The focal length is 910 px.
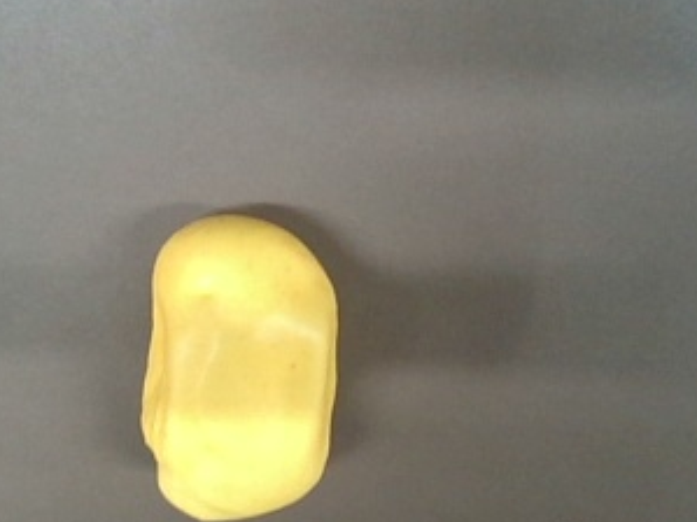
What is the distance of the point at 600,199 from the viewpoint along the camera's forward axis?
27.4 centimetres

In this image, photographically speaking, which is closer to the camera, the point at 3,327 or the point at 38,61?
the point at 38,61

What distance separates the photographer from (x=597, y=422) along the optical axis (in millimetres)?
296

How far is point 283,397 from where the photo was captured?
238 mm

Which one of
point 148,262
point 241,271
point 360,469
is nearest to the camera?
point 241,271

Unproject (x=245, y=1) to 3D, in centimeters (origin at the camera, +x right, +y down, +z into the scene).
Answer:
(-2.9, -7.4, 25.4)

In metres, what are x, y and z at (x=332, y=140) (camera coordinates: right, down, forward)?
(-0.005, -0.035, 0.267)

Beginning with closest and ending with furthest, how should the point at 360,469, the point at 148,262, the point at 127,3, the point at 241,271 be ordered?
1. the point at 241,271
2. the point at 127,3
3. the point at 148,262
4. the point at 360,469

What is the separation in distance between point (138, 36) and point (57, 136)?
0.039 metres

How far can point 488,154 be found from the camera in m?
0.269

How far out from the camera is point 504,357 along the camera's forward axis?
0.946 feet

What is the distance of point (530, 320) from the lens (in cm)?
28.5

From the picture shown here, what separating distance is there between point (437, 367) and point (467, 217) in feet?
0.163

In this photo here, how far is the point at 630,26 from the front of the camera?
259 mm

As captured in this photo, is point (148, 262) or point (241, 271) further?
point (148, 262)

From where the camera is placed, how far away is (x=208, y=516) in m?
0.255

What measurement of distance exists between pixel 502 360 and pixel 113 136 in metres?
0.139

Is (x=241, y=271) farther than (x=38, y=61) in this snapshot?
No

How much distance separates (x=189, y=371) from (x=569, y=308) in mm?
122

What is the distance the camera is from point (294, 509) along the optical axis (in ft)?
0.996

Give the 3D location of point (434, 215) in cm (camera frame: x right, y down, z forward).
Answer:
(2.6, -1.4, 27.4)

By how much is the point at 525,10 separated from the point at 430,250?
7.6 cm

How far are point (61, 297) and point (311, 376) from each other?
0.091 m
